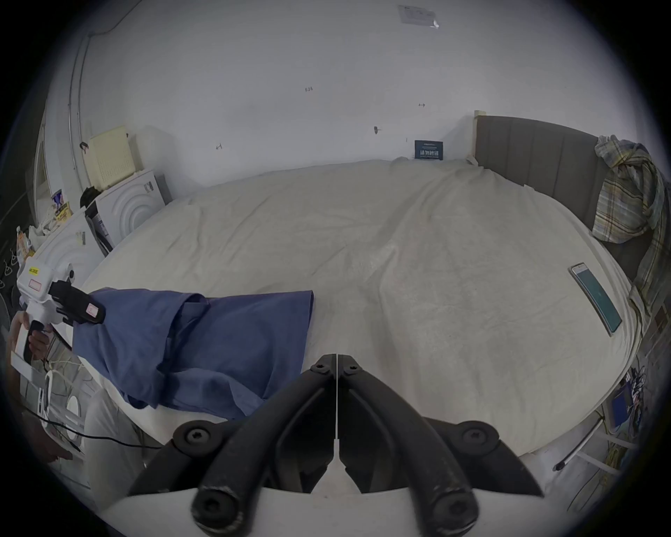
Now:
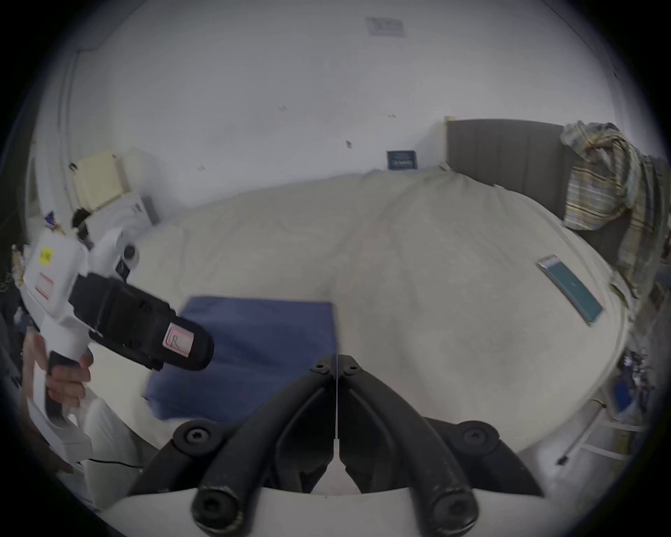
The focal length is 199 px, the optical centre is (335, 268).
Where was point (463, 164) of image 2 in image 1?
[493, 160]
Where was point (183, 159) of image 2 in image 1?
[200, 138]
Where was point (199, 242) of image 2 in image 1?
[217, 222]
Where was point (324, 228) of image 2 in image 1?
[358, 213]
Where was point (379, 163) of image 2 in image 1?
[406, 152]
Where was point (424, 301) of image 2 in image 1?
[473, 302]
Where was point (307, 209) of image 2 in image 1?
[336, 193]
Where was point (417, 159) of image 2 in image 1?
[444, 150]
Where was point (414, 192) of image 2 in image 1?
[447, 185]
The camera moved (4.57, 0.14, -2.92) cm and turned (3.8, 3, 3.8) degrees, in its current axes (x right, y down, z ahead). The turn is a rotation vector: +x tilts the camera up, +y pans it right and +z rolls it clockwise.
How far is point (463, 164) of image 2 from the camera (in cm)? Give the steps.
Match in image 1: (493, 160)
Lens distortion: too large to triangulate
Depth ≈ 76.7 cm
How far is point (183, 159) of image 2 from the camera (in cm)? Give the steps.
Match in image 1: (200, 138)
Lens distortion: too large to triangulate
Depth ≈ 98.6 cm
